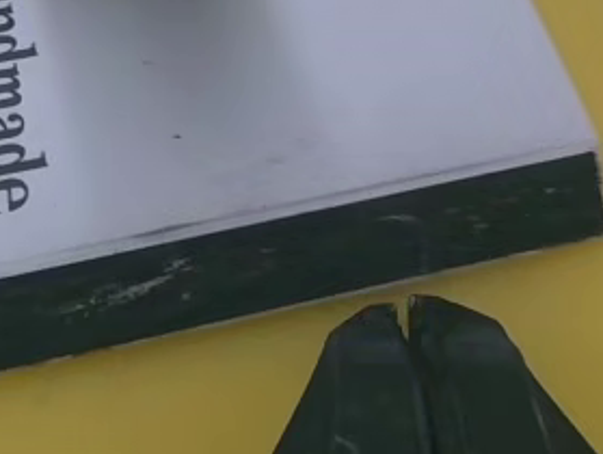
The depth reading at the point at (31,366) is 103 mm.
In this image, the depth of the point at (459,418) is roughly 70 mm.
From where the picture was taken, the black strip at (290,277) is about 105 mm away.
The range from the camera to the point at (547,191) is 107 mm.
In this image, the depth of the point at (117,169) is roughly 107 mm.
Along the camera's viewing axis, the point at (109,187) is 106 mm out.
